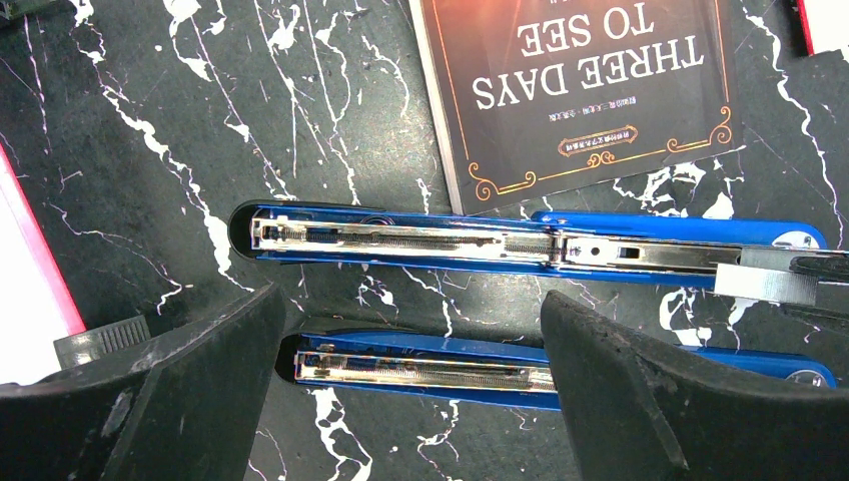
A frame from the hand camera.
forward end effector travel left to the book at pixel (582, 92) (mm) ... 97
lateral gap from the gripper to the book at pixel (582, 92) (mm) ... right by 78
